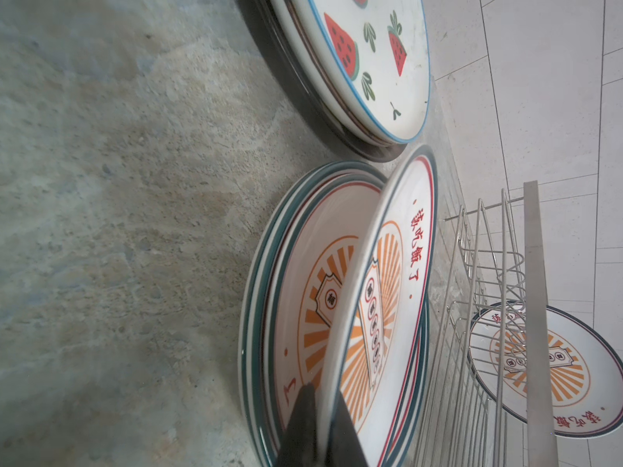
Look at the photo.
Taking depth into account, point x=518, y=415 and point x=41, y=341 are 465 mm apart.
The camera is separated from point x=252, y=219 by 139 mm.
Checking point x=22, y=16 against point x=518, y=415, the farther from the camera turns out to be point x=518, y=415.
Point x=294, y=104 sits 173 mm from the camera.
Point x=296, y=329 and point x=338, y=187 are 73 mm apart.
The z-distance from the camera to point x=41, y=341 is 78 mm.
